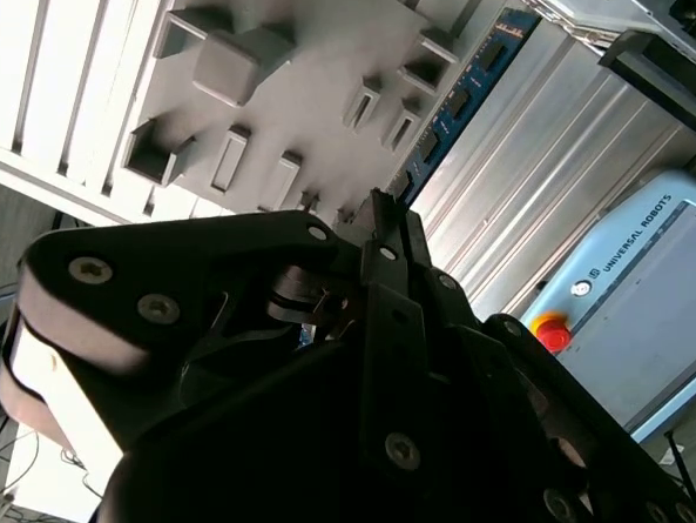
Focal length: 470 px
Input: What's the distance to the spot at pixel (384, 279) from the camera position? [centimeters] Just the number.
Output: 11.5
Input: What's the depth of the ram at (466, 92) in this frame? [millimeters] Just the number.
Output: 158
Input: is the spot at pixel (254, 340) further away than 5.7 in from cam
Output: no
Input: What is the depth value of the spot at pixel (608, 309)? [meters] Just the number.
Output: 0.432
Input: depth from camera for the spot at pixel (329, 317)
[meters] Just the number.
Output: 0.117
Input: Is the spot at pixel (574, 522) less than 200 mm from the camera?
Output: yes
